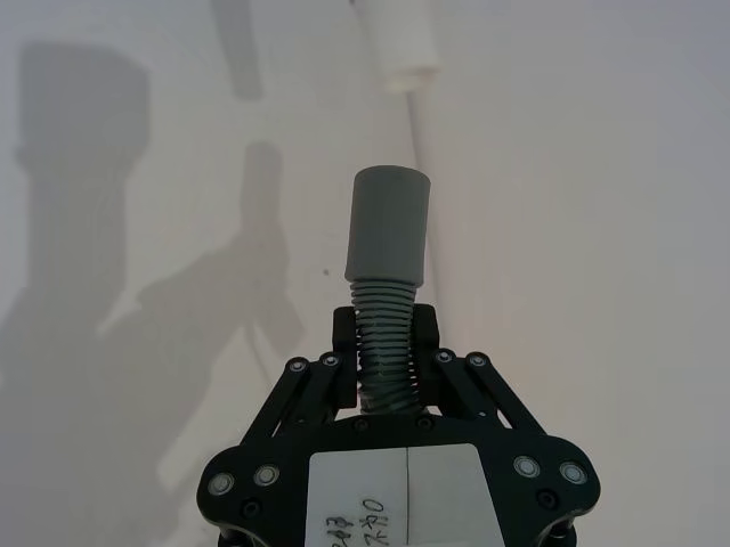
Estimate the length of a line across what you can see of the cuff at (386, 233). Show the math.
True span: about 4.3 cm
Opposite edges: (383, 279), (393, 165)
Apparent span = sqrt((393 - 383)^2 + (279 - 165)^2) = 114 px
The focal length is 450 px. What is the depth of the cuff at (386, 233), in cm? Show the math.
Distance = focal length * true span / apparent span = 450 * 4.3 / 114 = 17.0 cm
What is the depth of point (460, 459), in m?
0.108
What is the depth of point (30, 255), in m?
0.199
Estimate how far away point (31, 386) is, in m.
0.193
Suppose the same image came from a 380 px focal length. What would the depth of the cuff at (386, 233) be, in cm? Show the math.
Distance = focal length * true span / apparent span = 380 * 4.3 / 114 = 14.3 cm
